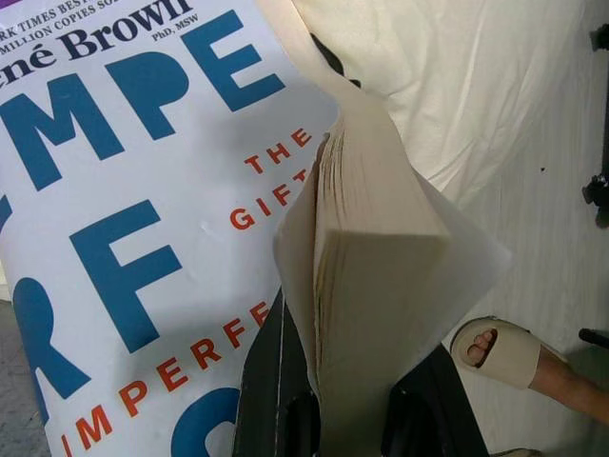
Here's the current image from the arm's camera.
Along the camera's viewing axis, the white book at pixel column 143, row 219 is 12.0 cm out.
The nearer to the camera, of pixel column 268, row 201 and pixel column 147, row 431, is pixel column 147, row 431.
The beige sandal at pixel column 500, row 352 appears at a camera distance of 67.7 cm.
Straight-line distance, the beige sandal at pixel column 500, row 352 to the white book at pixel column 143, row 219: 72.4 cm.
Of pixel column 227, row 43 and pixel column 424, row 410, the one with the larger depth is pixel column 227, row 43.
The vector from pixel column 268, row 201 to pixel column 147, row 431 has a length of 7.4 cm.
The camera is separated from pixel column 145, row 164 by 12.6 cm.
